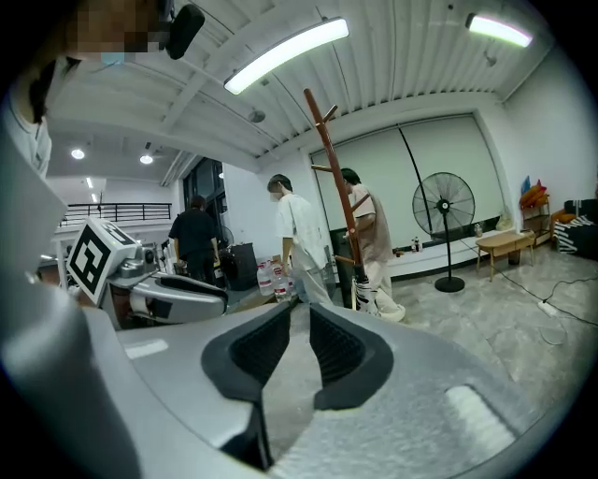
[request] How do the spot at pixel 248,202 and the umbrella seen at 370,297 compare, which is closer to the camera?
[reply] The umbrella seen at 370,297.
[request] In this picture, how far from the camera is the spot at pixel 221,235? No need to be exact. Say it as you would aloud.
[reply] Three hundred forty-seven centimetres.
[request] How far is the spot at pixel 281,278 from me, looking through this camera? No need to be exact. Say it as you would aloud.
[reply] Two hundred eleven centimetres.
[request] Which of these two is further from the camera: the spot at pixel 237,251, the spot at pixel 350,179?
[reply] The spot at pixel 237,251.
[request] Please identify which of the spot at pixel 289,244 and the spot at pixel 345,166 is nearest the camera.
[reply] The spot at pixel 289,244.
